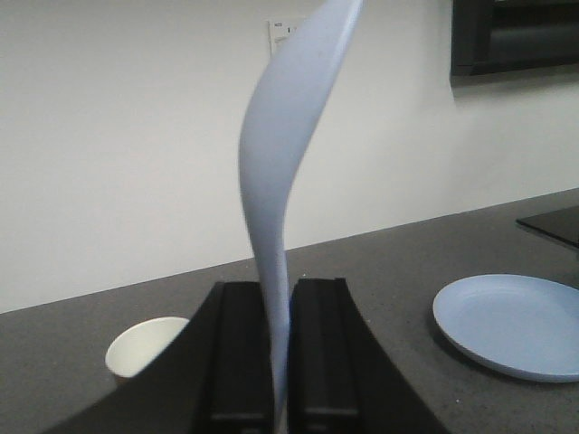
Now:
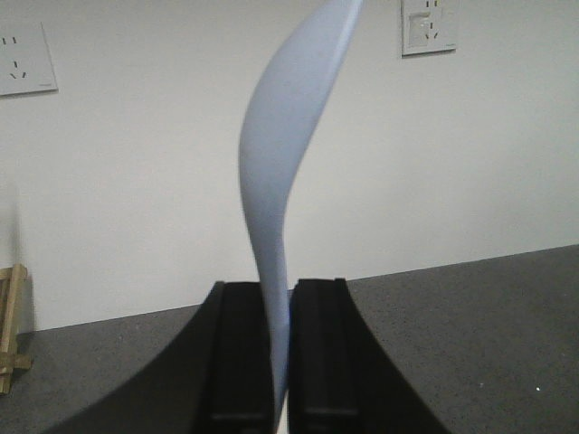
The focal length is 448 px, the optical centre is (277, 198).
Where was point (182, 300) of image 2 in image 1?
[92, 286]
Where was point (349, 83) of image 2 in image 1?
[230, 93]
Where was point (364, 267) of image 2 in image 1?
hidden
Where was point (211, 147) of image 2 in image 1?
[112, 148]
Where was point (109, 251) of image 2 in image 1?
[21, 244]
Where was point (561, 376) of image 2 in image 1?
[391, 310]
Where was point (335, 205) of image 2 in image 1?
[226, 195]
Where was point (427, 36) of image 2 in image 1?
hidden
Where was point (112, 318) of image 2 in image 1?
[26, 306]
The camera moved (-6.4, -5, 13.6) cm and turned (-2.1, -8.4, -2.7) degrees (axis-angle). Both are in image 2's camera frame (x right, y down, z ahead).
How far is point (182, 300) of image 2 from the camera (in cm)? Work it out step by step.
Match in image 1: (92, 286)
Lens distortion: small
With the camera's turn undone = (92, 286) rotated by (2.1, 8.4, 2.7) degrees = (163, 258)
Disparity in y = 258 - 300 = -42 px
Pixels from centre = 258 - 198 = 60 px
Depth = (focal length × move down - pixels from centre × move ahead) / disparity = (448 × (-5) - 60 × 13.6) / (-42) = (-2240 - 816) / (-42) = -3056 / (-42) = 72.8 cm
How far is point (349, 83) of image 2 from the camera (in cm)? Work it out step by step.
Match in image 1: (230, 93)
Lens distortion: small
With the camera's turn undone = (230, 93) rotated by (2.1, 8.4, 2.7) degrees = (301, 75)
Disparity in x = 301 - 349 = -48 px
Pixels from centre = 301 - 277 = 24 px
Depth = (focal length × move right - pixels from centre × move ahead) / disparity = (448 × (-6.4) - 24 × 13.6) / (-48) = (-2867.2 - 326.4) / (-48) = -3193.6 / (-48) = 66.5 cm
